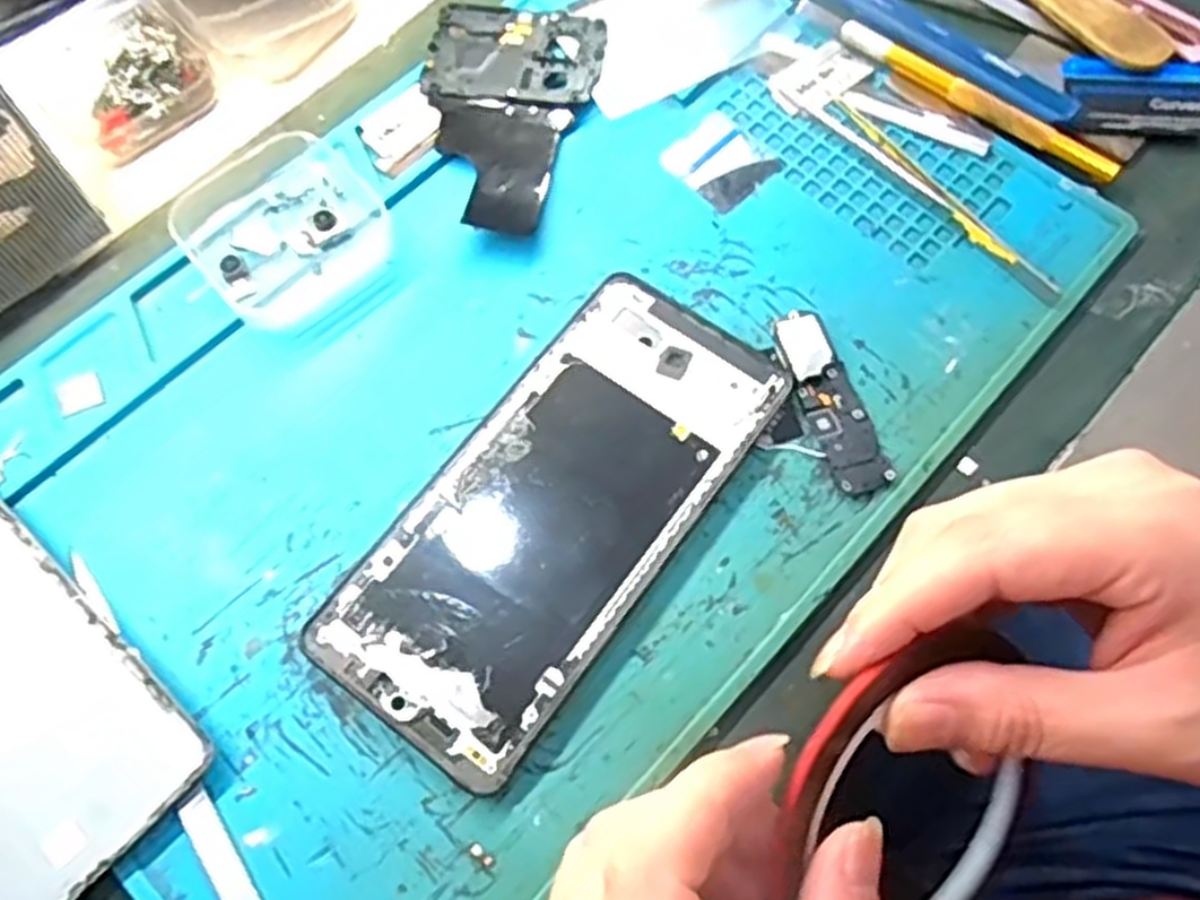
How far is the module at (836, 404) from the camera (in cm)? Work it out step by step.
Opposite edges: (779, 318), (869, 495)
Actual span ≈ 6.6 cm
Apparent span = sqrt((869 - 779)^2 + (495 - 318)^2) = 199 px
Focal length ≈ 900 px
Depth = focal length * actual span / apparent span = 900 * 6.6 / 199 = 29.8 cm
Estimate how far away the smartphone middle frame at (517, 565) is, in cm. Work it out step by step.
Opposite edges: (693, 313), (391, 725)
Actual span ≈ 16.1 cm
Apparent span = sqrt((693 - 391)^2 + (725 - 313)^2) = 511 px
Depth = focal length * actual span / apparent span = 900 * 16.1 / 511 = 28.4 cm
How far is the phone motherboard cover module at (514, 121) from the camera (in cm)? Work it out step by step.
Opposite edges: (510, 8), (510, 235)
Actual span ≈ 8.6 cm
Apparent span = 235 - 8 = 227 px
Depth = focal length * actual span / apparent span = 900 * 8.6 / 227 = 34.1 cm
